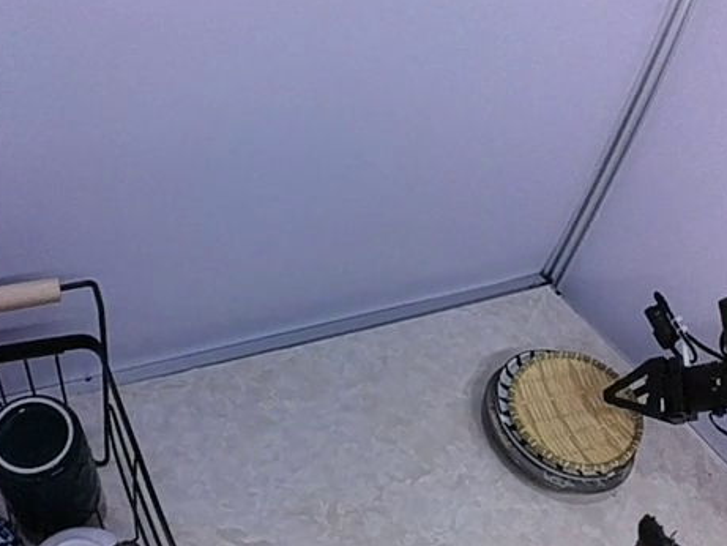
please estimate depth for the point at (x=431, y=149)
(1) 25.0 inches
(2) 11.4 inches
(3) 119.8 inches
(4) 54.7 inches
1
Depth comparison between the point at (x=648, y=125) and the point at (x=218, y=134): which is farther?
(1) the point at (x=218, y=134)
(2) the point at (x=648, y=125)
2
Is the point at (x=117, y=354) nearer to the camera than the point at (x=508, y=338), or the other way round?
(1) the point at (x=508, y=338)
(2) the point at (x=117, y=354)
2
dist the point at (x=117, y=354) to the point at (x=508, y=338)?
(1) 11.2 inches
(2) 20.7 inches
2
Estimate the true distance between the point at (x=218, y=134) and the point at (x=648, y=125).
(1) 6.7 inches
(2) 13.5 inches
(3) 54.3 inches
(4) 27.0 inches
4
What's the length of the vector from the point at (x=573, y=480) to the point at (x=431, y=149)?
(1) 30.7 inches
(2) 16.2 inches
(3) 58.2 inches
2
